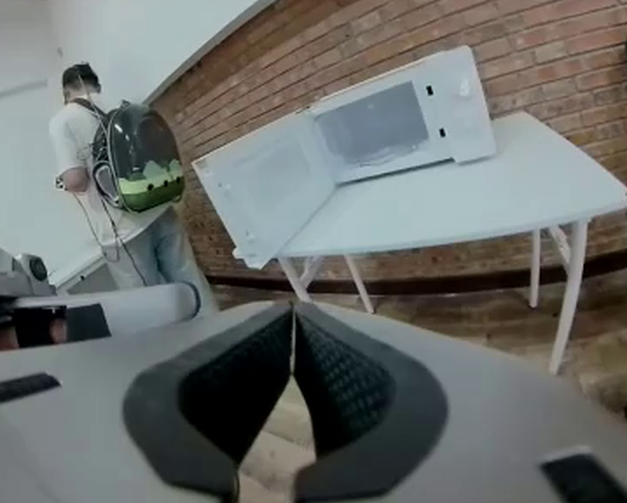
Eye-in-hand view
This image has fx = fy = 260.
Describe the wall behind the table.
It is a reddish-brown brick wall.
Has the microwave seen at (400, 126) got more than 10 in of space between it and the camera? Return a boolean.
True
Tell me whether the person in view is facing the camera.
No, facing away.
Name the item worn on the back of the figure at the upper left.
A backpack with a clear, dome-like shell
